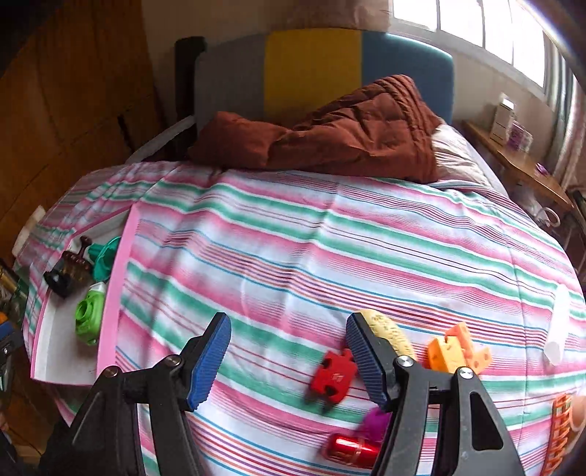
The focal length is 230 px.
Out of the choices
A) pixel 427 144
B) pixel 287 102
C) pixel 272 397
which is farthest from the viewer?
pixel 287 102

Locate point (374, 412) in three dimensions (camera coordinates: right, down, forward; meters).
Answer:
(0.067, 0.122, 0.135)

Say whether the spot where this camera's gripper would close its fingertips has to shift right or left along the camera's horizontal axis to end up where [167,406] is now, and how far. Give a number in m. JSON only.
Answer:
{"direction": "left", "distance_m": 0.038}

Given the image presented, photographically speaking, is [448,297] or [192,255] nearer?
[448,297]

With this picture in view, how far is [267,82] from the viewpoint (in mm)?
700

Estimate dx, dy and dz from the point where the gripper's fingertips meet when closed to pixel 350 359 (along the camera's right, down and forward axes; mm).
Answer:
(52, 52, 44)

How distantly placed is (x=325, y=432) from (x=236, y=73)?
1099 millimetres

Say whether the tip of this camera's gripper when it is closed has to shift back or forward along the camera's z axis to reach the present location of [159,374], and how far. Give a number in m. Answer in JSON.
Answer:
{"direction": "back", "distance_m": 0.066}

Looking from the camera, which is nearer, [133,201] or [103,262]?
[103,262]

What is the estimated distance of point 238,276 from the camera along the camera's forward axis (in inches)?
9.71

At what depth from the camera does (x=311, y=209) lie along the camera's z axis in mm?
313

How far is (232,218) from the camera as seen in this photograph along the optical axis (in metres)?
0.31

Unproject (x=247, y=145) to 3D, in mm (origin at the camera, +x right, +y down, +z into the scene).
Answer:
(-71, -193, 354)

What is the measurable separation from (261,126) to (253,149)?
0.05 meters

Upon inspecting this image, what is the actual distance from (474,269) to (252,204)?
336 mm

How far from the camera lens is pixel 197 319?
0.21 metres

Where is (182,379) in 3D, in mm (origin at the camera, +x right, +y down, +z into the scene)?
(-38, 45, 66)

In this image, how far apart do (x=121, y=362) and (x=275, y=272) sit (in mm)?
208

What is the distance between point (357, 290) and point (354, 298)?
0.01 metres

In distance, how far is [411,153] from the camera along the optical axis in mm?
332

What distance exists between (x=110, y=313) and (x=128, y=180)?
421 millimetres

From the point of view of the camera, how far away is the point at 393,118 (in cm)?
35.5

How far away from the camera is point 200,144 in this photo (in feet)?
1.22

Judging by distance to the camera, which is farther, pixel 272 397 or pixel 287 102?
pixel 287 102

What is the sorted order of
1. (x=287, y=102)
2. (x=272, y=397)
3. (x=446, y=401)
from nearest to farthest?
(x=446, y=401), (x=272, y=397), (x=287, y=102)

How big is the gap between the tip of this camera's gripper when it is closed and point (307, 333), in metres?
0.08

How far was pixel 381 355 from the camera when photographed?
0.246 ft
